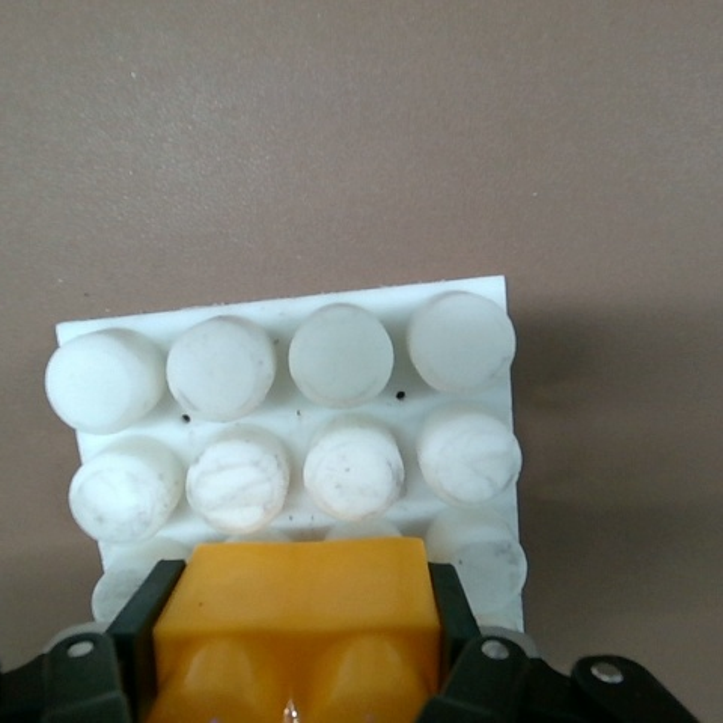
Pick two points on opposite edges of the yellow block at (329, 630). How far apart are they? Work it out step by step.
True span ~ 5.9 cm
Endpoints: (154, 630), (439, 630)
Span in the image = 439 - 154 = 285 px
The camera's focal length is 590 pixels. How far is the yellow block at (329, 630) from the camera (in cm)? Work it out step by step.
Depth = focal length * true span / span in the image = 590 * 5.9 / 285 = 12.2 cm
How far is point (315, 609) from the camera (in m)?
0.12
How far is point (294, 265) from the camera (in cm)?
15.9
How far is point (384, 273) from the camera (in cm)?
16.0
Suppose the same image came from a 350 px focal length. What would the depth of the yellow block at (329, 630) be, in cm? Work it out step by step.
Depth = focal length * true span / span in the image = 350 * 5.9 / 285 = 7.2 cm
